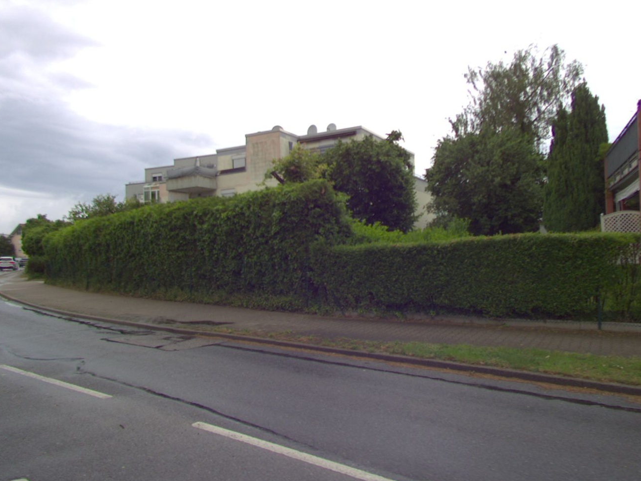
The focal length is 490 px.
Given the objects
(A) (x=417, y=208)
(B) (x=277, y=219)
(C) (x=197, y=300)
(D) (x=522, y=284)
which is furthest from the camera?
(A) (x=417, y=208)

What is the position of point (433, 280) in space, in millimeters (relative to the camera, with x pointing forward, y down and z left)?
(10214, 797, -2346)

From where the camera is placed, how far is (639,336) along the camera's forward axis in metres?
8.10

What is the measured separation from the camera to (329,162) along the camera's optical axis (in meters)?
21.2

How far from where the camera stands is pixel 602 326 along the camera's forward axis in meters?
8.80

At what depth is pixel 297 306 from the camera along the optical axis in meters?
12.1

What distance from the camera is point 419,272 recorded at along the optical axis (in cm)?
1043

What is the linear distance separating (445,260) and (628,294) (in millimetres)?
4009

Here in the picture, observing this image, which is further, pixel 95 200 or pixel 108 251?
pixel 95 200

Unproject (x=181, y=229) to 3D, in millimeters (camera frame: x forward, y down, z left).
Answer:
(15746, -337, 4409)

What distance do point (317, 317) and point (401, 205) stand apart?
11.3 meters

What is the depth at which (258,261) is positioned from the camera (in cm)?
1352

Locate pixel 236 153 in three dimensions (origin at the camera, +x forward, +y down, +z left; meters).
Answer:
(36.16, -6.14, 6.10)

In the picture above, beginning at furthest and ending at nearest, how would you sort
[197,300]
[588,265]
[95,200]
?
[95,200] → [197,300] → [588,265]

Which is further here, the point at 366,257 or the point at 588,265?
the point at 366,257

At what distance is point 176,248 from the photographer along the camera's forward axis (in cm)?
1605

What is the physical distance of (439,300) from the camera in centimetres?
1099

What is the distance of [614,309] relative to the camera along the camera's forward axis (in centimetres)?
894

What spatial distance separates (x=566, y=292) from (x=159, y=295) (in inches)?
495

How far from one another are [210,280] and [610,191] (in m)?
13.5

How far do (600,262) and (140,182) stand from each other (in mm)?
68823

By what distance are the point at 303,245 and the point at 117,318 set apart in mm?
5037

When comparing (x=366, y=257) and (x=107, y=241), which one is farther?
(x=107, y=241)
